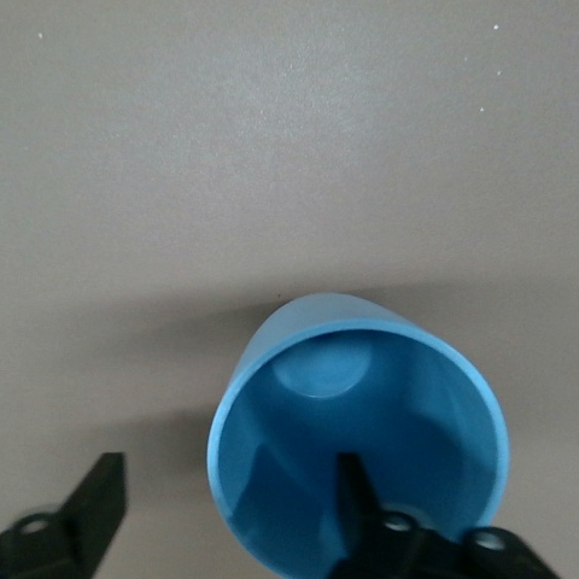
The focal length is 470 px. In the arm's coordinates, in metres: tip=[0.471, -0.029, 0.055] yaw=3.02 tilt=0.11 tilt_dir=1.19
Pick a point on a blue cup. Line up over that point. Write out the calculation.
Blue cup: pixel (337, 374)
Going straight down, the gripper lands at: (230, 471)
Gap right in the picture ≈ 0.045 m
Gap up in the picture ≈ 0.014 m
Picture right, in the arm's axes = (cos(yaw), sin(yaw)) = (cos(3.02), sin(3.02)) = (-0.993, 0.121)
Picture up, in the arm's axes = (-sin(yaw), cos(yaw)) = (-0.121, -0.993)
Move = gap right * picture right + gap up * picture up = 0.045 * (-0.993, 0.121) + 0.014 * (-0.121, -0.993) = (-0.046, -0.008) m
New position = tip + move = (0.471, -0.029) + (-0.046, -0.008) = (0.425, -0.037) m
Length of the move = sqrt((-0.046)^2 + (-0.008)^2) = 0.047 m
Already lined up (within 0.02 m)? 0.047 >= 0.02, so no
